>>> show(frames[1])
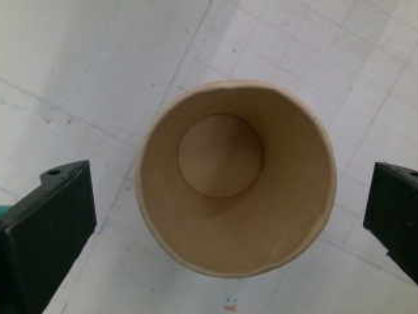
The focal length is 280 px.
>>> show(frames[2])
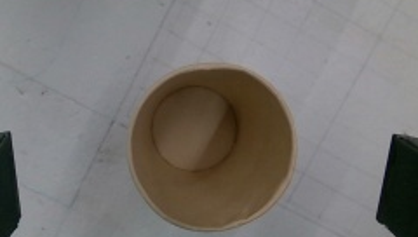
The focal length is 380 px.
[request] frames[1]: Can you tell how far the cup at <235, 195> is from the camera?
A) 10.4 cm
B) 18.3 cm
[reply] B
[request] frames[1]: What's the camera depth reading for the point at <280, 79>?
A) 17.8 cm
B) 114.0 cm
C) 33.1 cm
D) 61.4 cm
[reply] A
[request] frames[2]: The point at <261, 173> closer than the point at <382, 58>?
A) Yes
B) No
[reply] A
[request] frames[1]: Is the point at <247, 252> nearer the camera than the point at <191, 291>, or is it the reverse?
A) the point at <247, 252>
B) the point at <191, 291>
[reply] A
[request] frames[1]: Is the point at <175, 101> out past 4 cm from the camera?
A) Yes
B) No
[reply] A
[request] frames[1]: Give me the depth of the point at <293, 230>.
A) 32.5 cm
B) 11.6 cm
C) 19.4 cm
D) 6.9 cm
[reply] B
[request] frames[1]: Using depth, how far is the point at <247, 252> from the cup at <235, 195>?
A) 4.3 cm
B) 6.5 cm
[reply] B
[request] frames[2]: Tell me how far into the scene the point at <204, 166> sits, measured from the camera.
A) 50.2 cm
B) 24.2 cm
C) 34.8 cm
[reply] B
